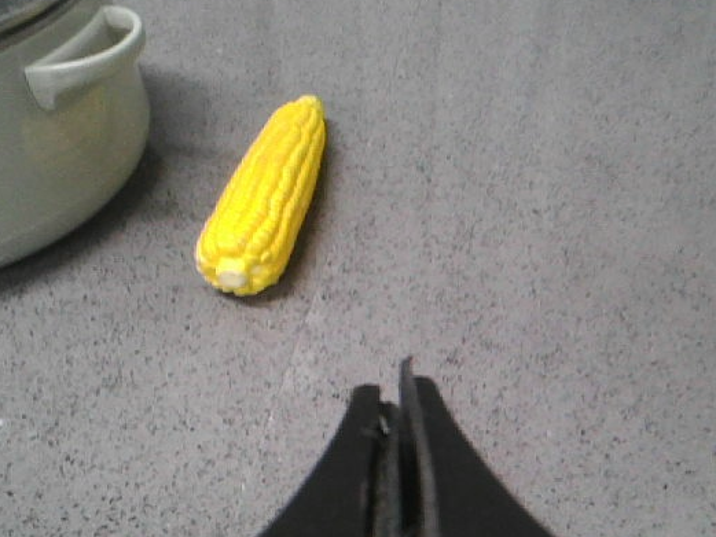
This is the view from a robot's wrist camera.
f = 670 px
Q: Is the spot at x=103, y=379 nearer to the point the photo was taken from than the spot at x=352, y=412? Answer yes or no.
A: No
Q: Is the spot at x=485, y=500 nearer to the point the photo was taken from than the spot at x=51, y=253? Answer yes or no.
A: Yes
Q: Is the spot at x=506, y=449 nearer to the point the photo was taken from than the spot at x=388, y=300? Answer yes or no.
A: Yes
